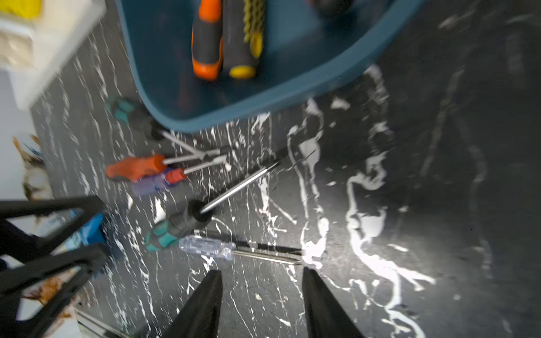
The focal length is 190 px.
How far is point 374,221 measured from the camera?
0.418 feet

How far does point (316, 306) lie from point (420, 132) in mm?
105

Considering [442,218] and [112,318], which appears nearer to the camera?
[442,218]

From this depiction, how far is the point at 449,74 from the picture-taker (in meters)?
0.10

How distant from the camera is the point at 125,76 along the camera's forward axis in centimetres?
25.1

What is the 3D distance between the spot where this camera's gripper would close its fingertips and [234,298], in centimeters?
13.9

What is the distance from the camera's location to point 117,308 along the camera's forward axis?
374mm

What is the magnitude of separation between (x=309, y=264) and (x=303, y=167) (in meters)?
0.07

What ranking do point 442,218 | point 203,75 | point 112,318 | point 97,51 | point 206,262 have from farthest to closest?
1. point 112,318
2. point 97,51
3. point 206,262
4. point 203,75
5. point 442,218

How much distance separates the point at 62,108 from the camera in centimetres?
37.4

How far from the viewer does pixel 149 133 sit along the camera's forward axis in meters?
0.20

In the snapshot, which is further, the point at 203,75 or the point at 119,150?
the point at 119,150

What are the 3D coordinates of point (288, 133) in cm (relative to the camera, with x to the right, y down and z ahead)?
(2.1, -2.7, 14.9)

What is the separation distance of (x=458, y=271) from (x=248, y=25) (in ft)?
0.64

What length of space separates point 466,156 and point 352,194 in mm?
60

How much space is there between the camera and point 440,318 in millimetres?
116

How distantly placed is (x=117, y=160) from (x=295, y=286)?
306 millimetres

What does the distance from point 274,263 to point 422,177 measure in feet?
0.42

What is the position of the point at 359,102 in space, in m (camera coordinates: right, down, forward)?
(0.063, -0.042, 0.122)

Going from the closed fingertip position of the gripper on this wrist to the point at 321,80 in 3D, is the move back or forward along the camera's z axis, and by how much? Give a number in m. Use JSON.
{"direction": "back", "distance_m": 0.023}

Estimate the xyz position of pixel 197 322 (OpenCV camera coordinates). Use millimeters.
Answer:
(-21, 46, 61)

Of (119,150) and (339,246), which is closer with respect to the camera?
(339,246)

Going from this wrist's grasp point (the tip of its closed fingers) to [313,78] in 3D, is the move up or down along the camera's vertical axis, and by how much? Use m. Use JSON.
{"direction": "up", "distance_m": 0.085}

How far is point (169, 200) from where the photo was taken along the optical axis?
0.791ft

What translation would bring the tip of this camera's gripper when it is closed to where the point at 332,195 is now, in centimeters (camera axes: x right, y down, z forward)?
(5.1, -3.4, 4.4)

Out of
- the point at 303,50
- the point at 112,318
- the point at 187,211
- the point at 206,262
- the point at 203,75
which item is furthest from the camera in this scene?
the point at 112,318

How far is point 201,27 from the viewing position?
14.4 cm
